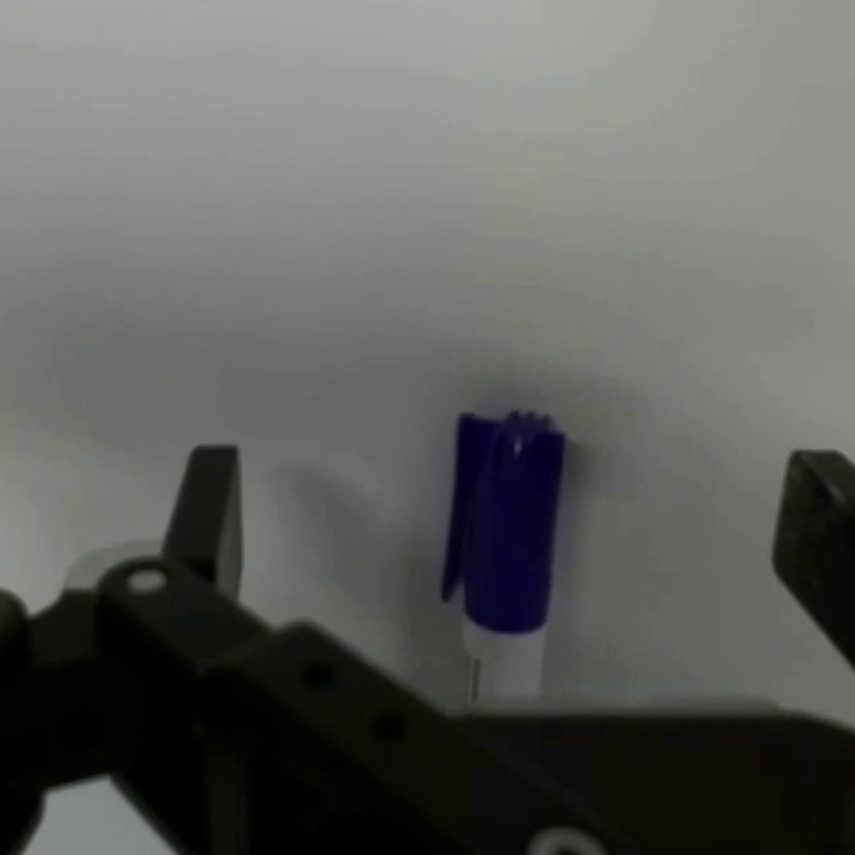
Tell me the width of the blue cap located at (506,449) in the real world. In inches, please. 0.7 inches, roughly.
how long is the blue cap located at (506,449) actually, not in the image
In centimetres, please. 3.9 centimetres end to end.
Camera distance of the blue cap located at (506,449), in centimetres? Around 17.0 centimetres.
